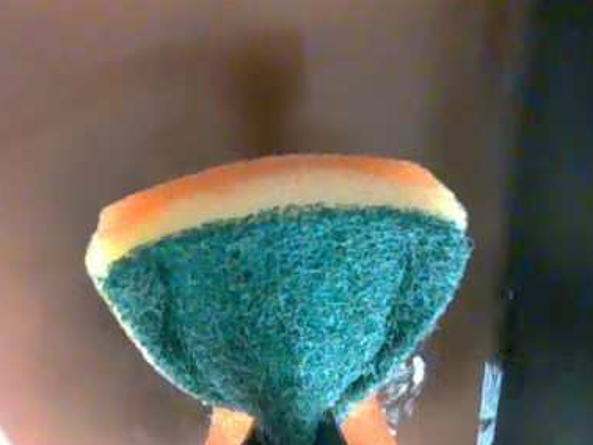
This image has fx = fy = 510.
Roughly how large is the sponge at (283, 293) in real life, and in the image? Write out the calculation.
Real span ~ 5.1 cm
Edge pixels: (100, 220), (415, 346)
Span in the image = sqrt((415 - 100)**2 + (346 - 220)**2) = 339 px
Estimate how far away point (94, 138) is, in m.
0.110
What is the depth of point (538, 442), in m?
0.127
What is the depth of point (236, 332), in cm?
7.2
